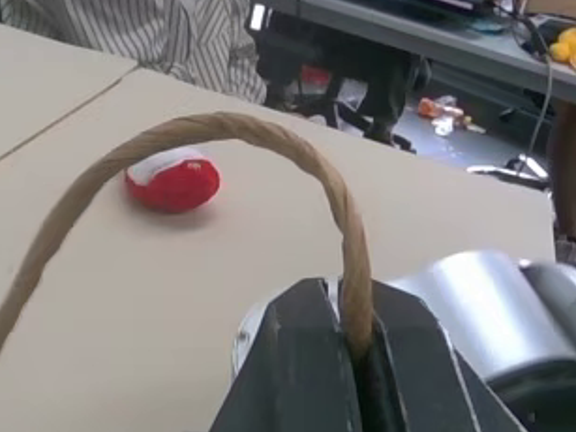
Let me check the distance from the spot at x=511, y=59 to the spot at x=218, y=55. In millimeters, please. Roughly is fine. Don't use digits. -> Four hundred forty-four millimetres
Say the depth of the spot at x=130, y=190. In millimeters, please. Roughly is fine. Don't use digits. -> Five hundred thirty-four millimetres
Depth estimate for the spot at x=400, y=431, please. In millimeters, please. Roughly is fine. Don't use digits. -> Sixty-six millimetres
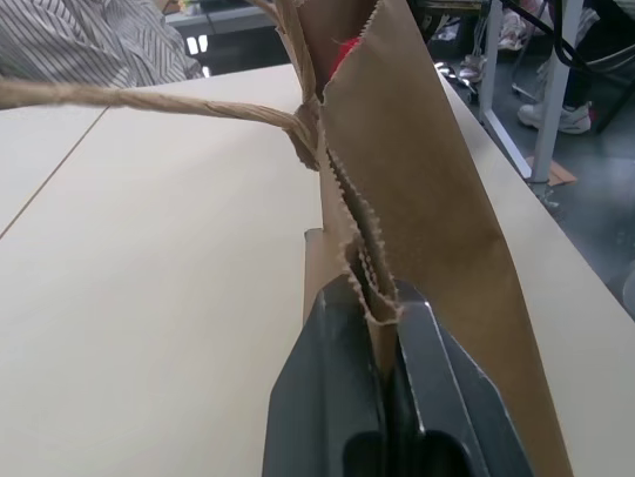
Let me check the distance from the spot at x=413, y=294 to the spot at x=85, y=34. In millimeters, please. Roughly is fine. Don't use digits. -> One thousand forty-eight millimetres
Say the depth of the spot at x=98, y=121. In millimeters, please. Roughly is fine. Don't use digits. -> Five hundred thirty-three millimetres
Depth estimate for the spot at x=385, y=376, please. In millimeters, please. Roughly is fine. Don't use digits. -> Sixty-seven millimetres
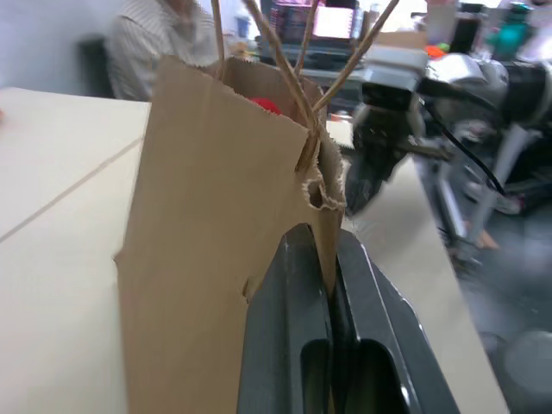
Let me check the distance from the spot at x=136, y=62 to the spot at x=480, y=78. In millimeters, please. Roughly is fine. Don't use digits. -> Eight hundred ninety-seven millimetres
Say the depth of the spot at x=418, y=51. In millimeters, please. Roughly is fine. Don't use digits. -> Two hundred seventy-two millimetres
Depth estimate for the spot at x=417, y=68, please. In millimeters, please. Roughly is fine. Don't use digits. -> Two hundred seventy-two millimetres
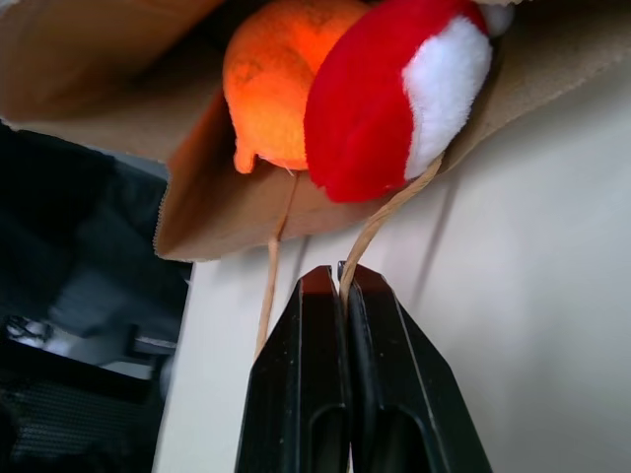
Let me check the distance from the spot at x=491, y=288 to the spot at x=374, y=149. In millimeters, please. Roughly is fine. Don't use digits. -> Sixty-three millimetres
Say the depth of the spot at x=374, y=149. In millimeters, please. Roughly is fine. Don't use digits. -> One hundred three millimetres
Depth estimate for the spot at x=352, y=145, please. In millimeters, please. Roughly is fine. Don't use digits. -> One hundred three millimetres
